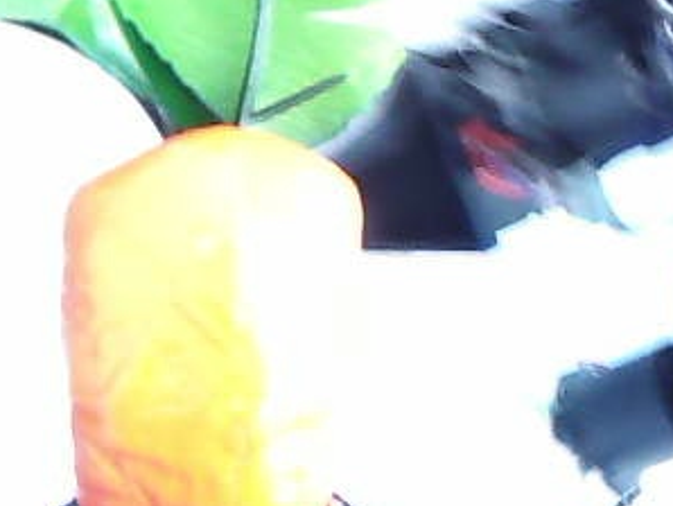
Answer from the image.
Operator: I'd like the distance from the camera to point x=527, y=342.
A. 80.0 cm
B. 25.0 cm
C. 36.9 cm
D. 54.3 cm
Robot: D. 54.3 cm
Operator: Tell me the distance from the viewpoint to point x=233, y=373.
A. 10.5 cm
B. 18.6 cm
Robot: A. 10.5 cm
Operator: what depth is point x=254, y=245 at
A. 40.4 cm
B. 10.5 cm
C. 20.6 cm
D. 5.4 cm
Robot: B. 10.5 cm
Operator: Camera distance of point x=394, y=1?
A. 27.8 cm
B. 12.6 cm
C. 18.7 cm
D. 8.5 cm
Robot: B. 12.6 cm
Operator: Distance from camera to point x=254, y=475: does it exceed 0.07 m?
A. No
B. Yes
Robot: B. Yes
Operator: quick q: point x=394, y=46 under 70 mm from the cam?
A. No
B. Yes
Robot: A. No
